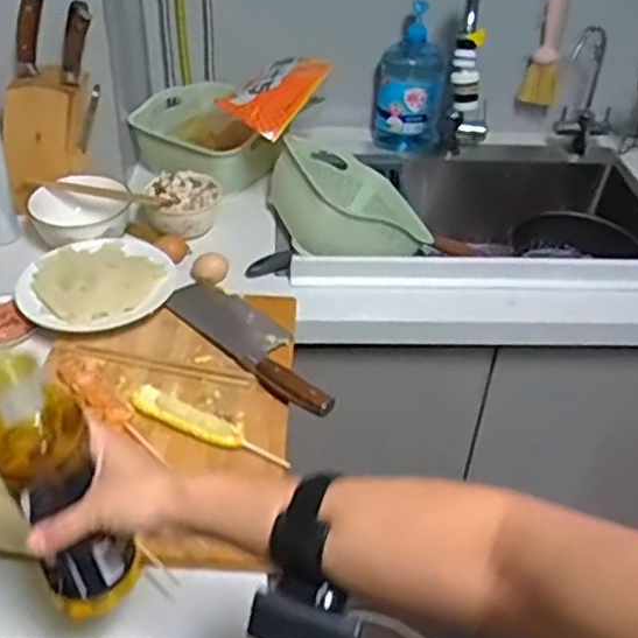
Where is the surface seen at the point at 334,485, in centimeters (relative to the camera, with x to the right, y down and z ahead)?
(0.9, 10.1, 47.0)

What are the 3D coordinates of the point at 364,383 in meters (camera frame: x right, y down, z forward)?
(0.066, 0.093, 1.121)

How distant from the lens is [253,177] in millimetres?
1239

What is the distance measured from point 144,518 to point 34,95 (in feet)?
2.529

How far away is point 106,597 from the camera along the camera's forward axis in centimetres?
59.1

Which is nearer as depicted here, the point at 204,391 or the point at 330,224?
the point at 204,391

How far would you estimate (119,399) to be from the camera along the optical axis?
2.909 ft

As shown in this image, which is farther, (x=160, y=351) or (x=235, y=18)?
(x=235, y=18)

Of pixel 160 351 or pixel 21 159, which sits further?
pixel 21 159

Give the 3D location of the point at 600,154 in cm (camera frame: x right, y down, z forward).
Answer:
(55.8, -32.7, 150.2)

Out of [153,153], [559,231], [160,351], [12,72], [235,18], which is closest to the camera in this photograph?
[160,351]

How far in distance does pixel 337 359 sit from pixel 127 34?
2.300 feet

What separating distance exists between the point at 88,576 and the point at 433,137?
107.5 centimetres

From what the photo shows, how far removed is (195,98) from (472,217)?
60.1cm

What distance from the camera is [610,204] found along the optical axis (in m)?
1.401

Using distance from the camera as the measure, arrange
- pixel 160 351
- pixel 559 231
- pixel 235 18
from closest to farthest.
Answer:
pixel 160 351 → pixel 559 231 → pixel 235 18

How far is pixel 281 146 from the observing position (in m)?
1.188

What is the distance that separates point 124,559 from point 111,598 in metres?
0.039

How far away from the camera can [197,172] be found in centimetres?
122.2

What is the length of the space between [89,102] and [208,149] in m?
0.194

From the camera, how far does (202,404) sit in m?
0.901

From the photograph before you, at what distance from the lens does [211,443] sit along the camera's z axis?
0.838 metres

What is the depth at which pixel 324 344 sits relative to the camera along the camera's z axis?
3.525 ft
